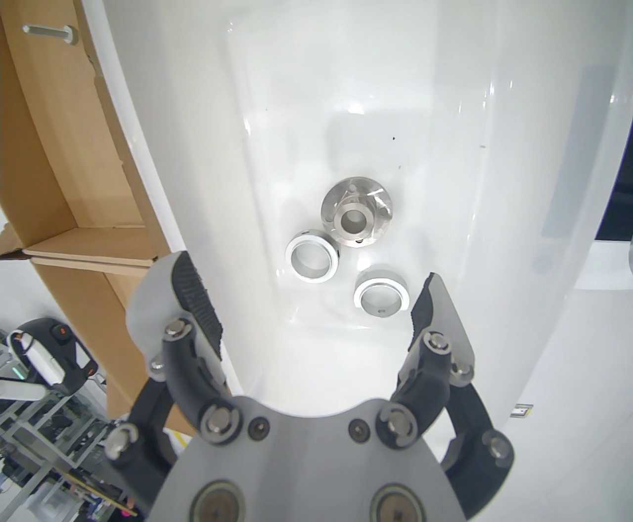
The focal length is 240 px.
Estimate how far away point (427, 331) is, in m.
0.09
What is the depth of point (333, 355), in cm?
28.3
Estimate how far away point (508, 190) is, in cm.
15.9
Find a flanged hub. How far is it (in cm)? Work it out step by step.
Pixel: (356, 217)
Edge pixels: (326, 196), (387, 227)
Apparent span = sqrt((387 - 326)**2 + (227 - 196)**2) = 68 px
Real span ~ 5.3 cm
Distance = focal length * real span / apparent span = 240 * 5.3 / 68 = 18.7 cm
